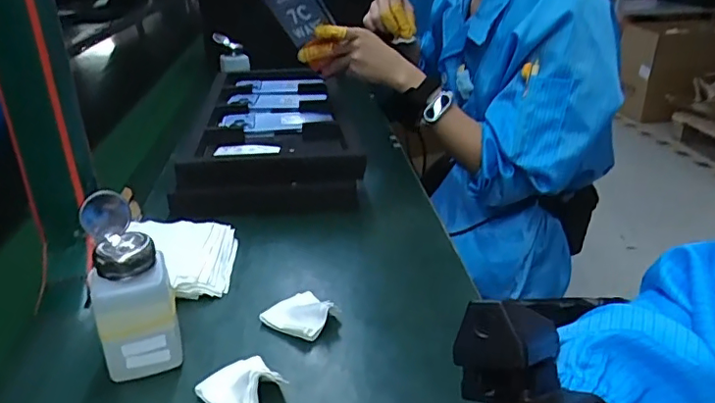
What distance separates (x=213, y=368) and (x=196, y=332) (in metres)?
0.05

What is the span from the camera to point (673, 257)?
33.8cm

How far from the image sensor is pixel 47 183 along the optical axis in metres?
0.47

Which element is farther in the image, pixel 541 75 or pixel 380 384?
pixel 541 75

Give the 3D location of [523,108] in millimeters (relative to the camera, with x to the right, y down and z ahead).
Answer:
(214, -120, 710)

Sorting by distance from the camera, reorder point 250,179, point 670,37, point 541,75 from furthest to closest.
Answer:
point 670,37 → point 541,75 → point 250,179

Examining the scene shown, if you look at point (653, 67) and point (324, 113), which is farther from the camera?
point (653, 67)

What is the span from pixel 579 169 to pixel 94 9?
2.48m

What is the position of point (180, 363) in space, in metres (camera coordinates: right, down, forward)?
(-0.134, 0.123, 0.417)

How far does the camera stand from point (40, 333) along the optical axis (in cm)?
42.9

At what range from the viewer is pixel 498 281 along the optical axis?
0.81 meters

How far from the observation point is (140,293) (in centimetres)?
37.7

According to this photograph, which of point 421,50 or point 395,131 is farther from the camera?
point 421,50

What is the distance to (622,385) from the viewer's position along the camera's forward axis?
266mm

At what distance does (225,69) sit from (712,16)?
2.24 metres

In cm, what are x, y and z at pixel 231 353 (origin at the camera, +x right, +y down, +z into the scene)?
(-9.7, 11.8, 42.7)

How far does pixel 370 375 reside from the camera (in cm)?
40.5

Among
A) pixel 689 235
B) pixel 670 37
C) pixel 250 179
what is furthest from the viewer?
pixel 670 37

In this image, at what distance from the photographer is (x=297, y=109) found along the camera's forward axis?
2.723ft

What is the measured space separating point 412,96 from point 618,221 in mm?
1318

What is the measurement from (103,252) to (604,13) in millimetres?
652

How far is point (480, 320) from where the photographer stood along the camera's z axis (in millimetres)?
244

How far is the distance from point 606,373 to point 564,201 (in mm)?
640
